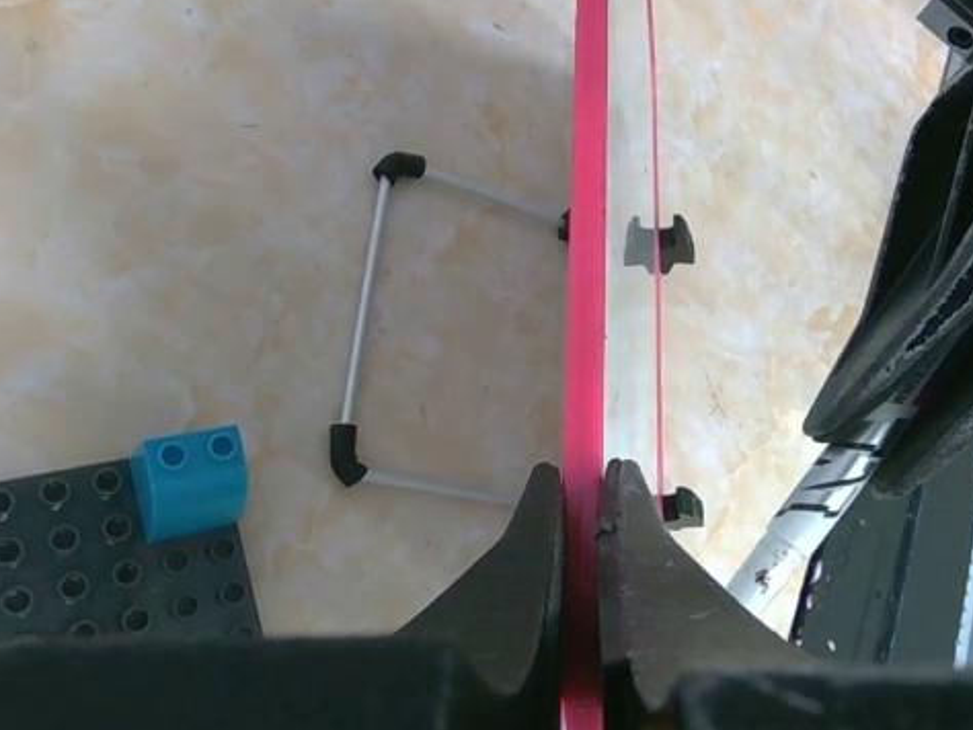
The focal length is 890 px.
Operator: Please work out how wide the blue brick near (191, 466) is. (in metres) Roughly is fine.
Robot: It's about 0.04 m across.
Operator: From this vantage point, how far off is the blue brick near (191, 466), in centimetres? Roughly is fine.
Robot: It's roughly 29 cm from the lens.
